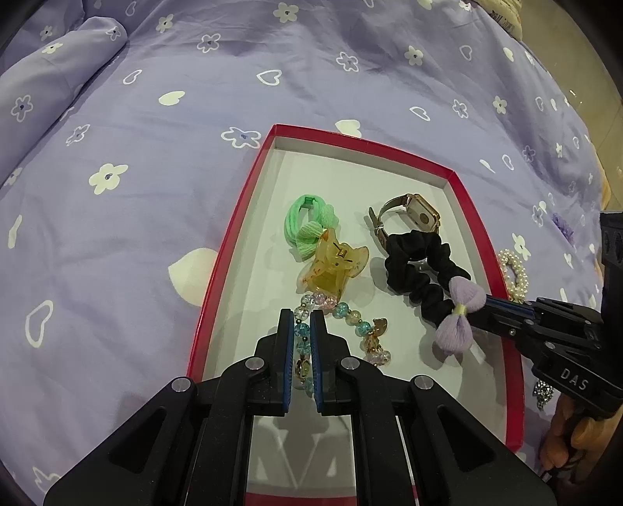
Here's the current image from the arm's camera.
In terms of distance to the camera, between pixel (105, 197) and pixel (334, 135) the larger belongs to pixel (334, 135).
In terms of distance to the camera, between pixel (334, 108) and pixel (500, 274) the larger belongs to pixel (334, 108).
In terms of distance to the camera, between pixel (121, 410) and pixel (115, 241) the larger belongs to pixel (115, 241).
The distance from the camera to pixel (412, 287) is 15 centimeters.
